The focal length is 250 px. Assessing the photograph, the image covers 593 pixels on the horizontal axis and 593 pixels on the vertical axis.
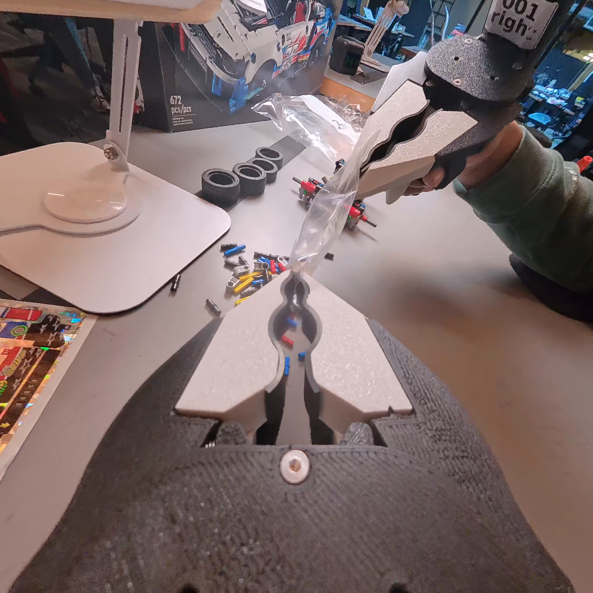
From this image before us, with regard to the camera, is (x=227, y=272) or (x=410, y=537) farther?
(x=227, y=272)

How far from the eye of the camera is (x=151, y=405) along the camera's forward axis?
6.5cm

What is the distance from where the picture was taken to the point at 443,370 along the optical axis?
9.05 inches

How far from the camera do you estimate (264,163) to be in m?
0.365

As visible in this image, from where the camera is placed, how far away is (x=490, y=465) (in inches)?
2.14

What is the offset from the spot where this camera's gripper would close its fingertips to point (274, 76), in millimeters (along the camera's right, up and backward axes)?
(-40, 381, -294)

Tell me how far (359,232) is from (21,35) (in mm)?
3021

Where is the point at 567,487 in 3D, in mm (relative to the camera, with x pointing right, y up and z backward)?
(208, -146, -191)

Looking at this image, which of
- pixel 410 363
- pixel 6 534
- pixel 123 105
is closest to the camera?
pixel 410 363

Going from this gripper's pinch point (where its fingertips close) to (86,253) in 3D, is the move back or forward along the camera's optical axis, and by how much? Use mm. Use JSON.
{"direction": "forward", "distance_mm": 53}

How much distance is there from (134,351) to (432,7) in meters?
6.697

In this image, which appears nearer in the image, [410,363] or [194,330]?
[410,363]

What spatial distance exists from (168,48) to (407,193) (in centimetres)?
34.2

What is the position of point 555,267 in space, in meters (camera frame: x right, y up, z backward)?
(0.311, 0.035, -0.299)

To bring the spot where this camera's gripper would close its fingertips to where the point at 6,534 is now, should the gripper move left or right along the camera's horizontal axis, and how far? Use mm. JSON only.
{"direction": "left", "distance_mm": 130}

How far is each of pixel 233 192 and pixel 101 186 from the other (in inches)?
5.09

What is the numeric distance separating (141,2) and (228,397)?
0.241 meters

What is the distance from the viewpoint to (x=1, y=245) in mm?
191

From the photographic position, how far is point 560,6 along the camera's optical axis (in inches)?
5.77

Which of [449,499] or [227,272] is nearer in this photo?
[449,499]

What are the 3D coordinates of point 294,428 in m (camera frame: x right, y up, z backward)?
(-0.001, -0.089, -0.169)

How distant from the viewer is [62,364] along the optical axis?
0.514ft

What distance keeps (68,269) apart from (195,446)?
0.213 meters

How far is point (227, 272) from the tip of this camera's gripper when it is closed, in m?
0.107

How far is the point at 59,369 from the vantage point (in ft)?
0.508

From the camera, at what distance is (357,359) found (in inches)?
3.12

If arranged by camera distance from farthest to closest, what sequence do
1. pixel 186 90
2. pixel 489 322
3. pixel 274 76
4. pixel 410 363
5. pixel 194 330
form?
pixel 274 76, pixel 186 90, pixel 489 322, pixel 194 330, pixel 410 363
